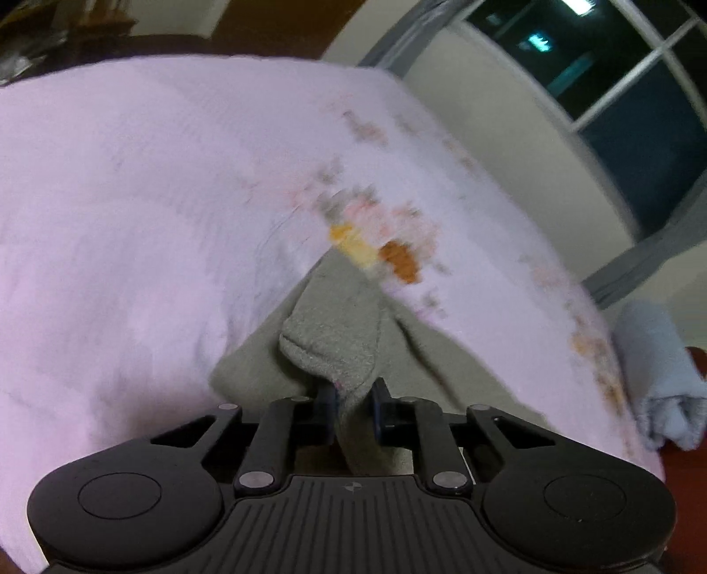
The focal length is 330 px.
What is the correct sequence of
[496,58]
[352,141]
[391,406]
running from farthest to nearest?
[496,58] > [352,141] > [391,406]

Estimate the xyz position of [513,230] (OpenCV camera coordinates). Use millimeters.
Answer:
(413, -201, 777)

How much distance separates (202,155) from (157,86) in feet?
0.409

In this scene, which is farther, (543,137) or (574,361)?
(543,137)

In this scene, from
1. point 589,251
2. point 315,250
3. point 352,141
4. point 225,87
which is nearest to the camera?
point 315,250

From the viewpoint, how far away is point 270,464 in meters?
0.067

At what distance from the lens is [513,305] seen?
48.9cm

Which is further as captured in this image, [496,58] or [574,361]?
[496,58]

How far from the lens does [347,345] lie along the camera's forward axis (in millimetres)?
169

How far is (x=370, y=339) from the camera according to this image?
0.179 meters

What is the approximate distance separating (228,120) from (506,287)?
47.1cm

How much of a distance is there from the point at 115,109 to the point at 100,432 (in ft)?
0.877

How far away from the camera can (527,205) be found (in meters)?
1.493

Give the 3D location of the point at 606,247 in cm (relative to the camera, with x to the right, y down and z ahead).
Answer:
(141.3, -34.0, 144.3)

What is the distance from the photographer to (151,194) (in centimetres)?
19.2

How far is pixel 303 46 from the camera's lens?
1.344 m

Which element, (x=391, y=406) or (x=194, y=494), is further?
(x=391, y=406)

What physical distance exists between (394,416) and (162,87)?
0.375 metres

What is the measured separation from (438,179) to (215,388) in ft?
1.927

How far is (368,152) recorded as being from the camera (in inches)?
18.27

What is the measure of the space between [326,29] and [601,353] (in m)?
1.886

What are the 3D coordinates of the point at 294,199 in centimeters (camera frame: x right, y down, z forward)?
(-5.6, -10.1, 29.6)

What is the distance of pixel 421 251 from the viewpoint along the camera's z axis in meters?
0.397
